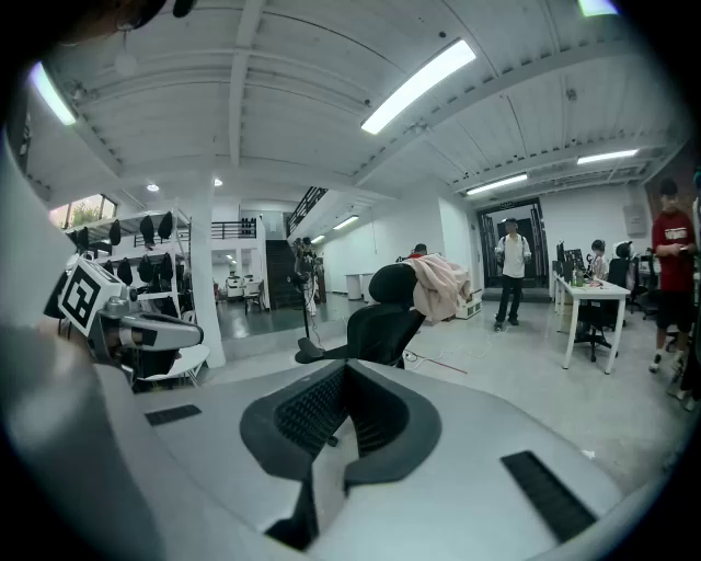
Q1. Distance from camera to the surface at (x=365, y=259) minus distance to the surface at (x=305, y=142): what is it?
A1. ~2.9 meters.

Q2. Find the real distance, not the image one, between the surface at (x=388, y=209) and the surface at (x=365, y=259).
A2. ~1.5 meters.

Q3. Would you say the surface at (x=336, y=134) or the surface at (x=381, y=325) is farther from the camera?
A3. The surface at (x=336, y=134).

Q4. Find the real distance, not the image one, between the surface at (x=336, y=134) and the surface at (x=259, y=367).
A4. ~3.2 meters.

Q5. How far from the camera would you say the surface at (x=259, y=367) is?
A5. ~1.8 meters.

Q6. how about the surface at (x=452, y=281), is it farther than 0.8 meters from the camera
A6. No.

